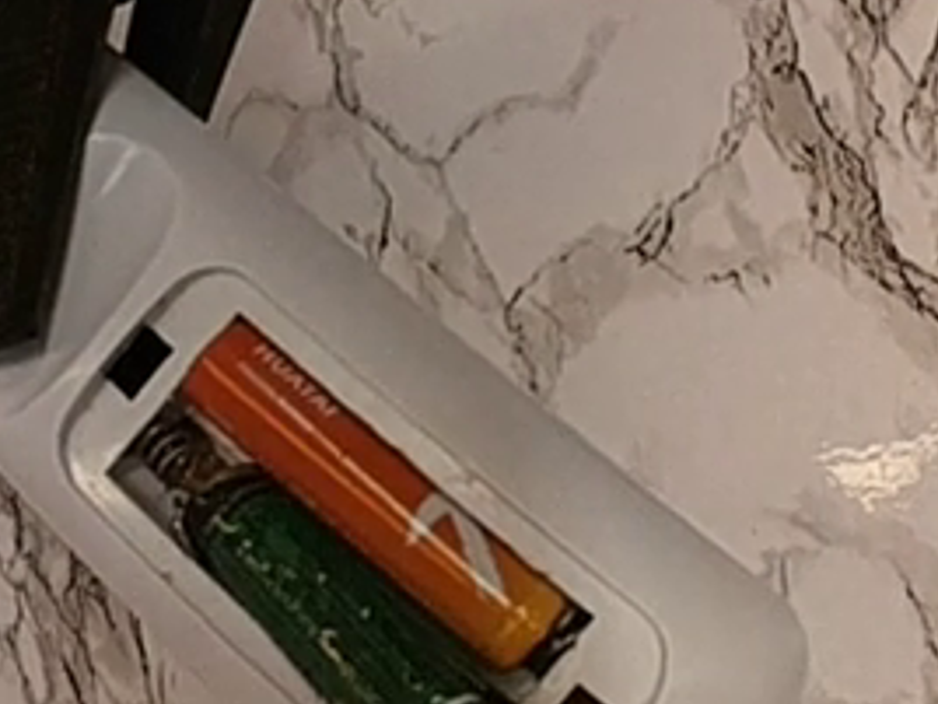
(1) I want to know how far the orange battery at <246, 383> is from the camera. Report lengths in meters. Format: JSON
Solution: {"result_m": 0.112}
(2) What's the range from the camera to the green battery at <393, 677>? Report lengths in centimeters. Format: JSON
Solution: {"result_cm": 10.1}
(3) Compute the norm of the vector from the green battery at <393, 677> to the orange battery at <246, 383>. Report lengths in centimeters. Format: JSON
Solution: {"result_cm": 3.1}
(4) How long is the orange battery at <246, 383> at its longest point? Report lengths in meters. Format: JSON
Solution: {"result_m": 0.044}
